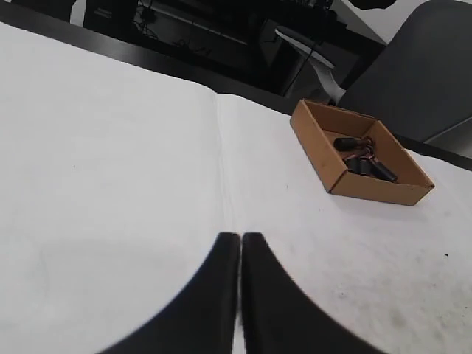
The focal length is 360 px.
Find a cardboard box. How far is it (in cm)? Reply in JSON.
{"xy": [340, 182], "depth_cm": 42.4}
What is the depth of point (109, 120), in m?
0.38
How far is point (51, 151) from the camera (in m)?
0.31
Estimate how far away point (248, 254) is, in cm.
9.9
